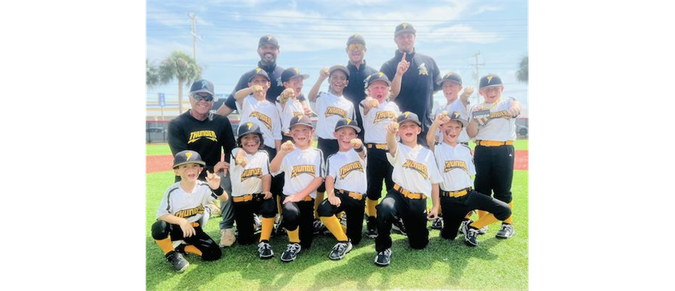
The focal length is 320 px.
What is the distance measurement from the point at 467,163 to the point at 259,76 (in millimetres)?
3127

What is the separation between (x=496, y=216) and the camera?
3.95 metres

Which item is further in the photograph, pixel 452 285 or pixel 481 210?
pixel 481 210

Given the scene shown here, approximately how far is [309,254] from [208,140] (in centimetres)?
198

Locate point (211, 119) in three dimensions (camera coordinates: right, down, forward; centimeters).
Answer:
(-170, -35, 434)

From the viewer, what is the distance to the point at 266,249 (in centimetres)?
378

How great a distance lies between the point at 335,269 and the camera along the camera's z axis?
3406mm

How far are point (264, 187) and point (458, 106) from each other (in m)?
3.04

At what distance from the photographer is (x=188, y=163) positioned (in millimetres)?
3629

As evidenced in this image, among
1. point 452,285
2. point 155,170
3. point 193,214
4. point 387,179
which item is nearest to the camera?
point 452,285

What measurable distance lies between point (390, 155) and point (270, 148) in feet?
5.99

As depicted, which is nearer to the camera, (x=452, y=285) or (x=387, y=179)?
(x=452, y=285)

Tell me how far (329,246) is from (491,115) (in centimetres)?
277

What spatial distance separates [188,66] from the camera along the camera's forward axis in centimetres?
4191

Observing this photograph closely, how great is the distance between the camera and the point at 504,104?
4363 mm

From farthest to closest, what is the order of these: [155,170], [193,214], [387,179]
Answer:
[155,170] → [387,179] → [193,214]

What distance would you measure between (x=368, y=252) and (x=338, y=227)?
460 mm

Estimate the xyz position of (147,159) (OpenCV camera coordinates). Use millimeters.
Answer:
(-8829, 651, 15070)

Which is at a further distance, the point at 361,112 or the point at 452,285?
the point at 361,112

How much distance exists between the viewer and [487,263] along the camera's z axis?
3521mm

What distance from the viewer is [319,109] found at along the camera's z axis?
4777 mm

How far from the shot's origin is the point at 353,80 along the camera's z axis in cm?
504

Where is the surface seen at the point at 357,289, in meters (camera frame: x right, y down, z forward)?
(0.19, 1.34, 3.03)
